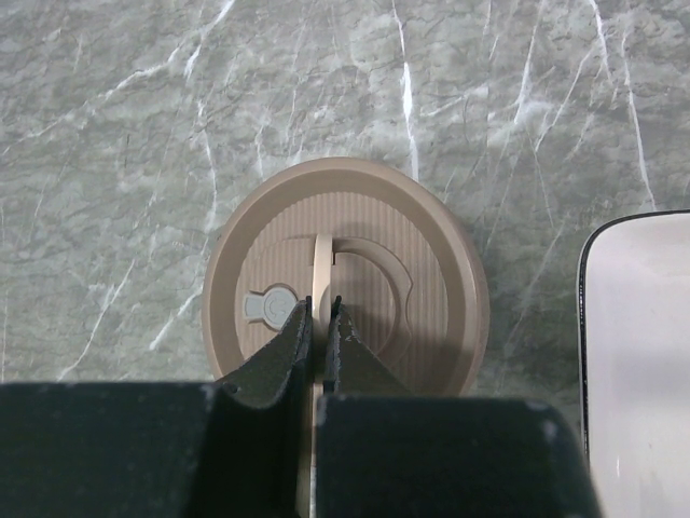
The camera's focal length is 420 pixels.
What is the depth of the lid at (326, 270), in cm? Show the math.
Real size ≈ 10.4 cm
Opposite edges: (210, 261), (485, 283)
Size in the image = √((485 − 210)² + (283 − 261)²) = 276 px
Depth = focal length × real size / size in the image = 420 × 10.4 / 276 = 15.8 cm
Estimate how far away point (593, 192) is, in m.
0.206
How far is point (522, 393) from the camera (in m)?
0.207
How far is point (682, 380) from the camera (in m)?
0.181
